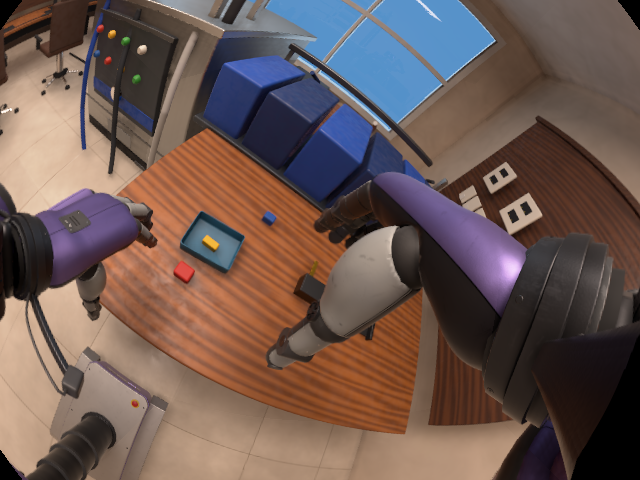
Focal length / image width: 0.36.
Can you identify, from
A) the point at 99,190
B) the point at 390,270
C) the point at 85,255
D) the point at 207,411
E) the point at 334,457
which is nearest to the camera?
the point at 390,270

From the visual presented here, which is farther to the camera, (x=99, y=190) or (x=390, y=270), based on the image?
(x=99, y=190)

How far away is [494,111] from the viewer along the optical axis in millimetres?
2519

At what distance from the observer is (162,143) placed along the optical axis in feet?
3.955

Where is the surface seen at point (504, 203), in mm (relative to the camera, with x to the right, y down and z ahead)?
(1543, -305, 1479)

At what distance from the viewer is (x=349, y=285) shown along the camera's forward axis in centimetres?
13.7

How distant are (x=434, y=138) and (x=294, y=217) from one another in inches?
133.93

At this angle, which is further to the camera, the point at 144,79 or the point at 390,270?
the point at 144,79

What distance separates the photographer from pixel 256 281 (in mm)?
798

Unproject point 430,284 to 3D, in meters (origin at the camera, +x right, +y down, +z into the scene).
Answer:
(0.053, 0.021, 0.101)

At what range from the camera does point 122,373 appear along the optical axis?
2.735 feet

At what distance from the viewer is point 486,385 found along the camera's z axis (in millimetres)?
67

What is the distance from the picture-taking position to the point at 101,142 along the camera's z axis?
1239 millimetres

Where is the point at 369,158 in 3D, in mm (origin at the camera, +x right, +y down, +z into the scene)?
(236, -389, 1036)

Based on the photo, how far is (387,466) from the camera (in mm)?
1084

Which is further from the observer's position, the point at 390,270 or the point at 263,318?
the point at 263,318

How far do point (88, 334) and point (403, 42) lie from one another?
14.658 ft

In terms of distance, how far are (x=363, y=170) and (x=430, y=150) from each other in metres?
3.226

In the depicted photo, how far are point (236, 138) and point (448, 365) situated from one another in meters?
1.812

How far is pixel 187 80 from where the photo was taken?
85.6 cm

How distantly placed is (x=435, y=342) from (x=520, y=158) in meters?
1.865

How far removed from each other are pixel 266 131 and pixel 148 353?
1.418 meters

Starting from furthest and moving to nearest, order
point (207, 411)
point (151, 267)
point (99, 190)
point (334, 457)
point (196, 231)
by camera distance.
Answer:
point (334, 457), point (99, 190), point (207, 411), point (196, 231), point (151, 267)
